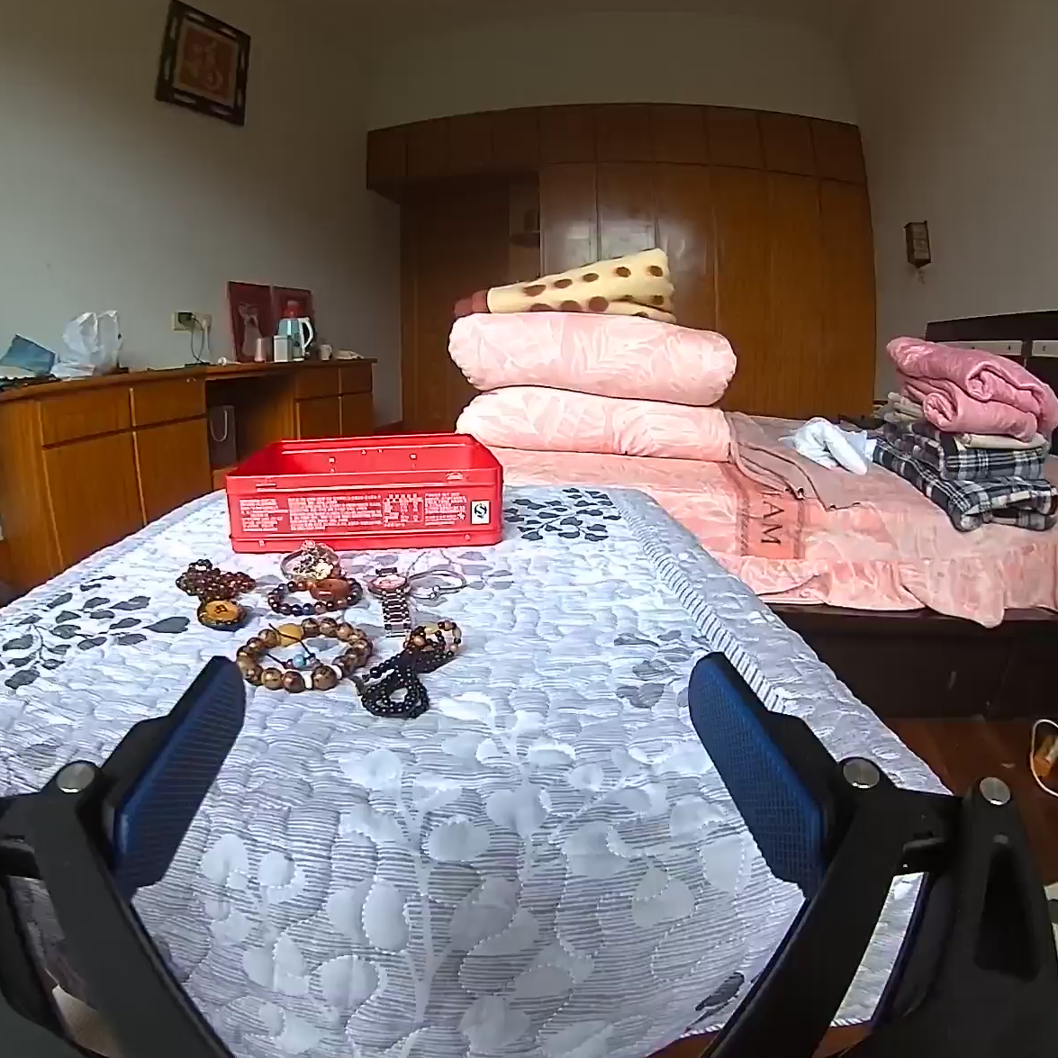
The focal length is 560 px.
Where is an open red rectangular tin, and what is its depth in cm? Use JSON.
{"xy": [366, 492], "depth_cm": 46.5}
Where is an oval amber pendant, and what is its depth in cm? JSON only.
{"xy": [221, 616], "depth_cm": 32.8}
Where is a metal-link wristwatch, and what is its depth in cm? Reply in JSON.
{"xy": [393, 600], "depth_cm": 36.8}
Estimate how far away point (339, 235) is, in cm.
354.0
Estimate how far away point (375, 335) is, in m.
4.160
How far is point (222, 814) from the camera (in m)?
0.173
